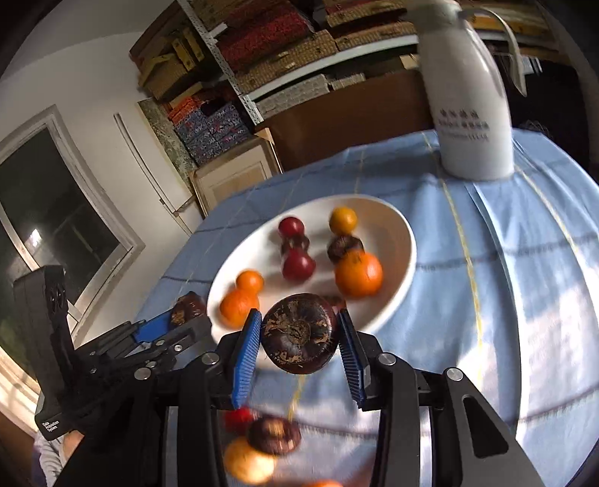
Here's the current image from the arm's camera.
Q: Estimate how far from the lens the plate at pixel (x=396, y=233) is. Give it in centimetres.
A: Around 24.0 cm.
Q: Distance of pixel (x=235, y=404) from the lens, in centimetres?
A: Around 6.0 cm.
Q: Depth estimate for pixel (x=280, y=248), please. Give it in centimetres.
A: Around 31.7 cm.
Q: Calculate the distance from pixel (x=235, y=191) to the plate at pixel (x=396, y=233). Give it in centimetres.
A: Around 123.4 cm.
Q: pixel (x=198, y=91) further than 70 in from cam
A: Nope.
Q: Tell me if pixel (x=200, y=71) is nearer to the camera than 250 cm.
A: Yep.
